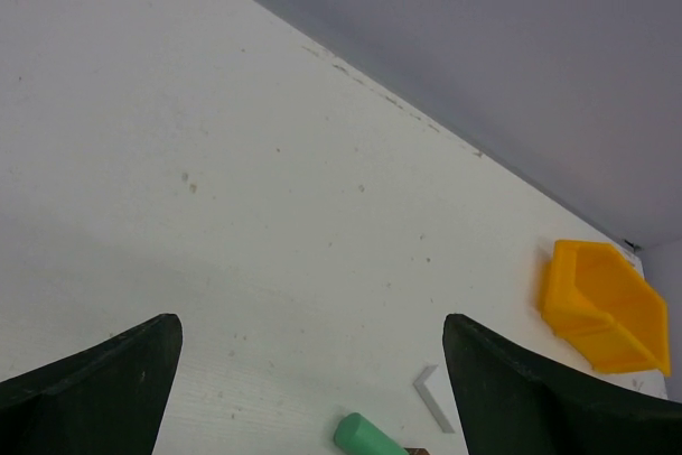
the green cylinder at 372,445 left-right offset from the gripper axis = 4.0 centimeters to the right
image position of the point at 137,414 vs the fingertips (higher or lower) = lower
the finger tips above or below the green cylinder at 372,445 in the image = above
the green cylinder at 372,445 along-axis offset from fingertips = 4.4 centimeters
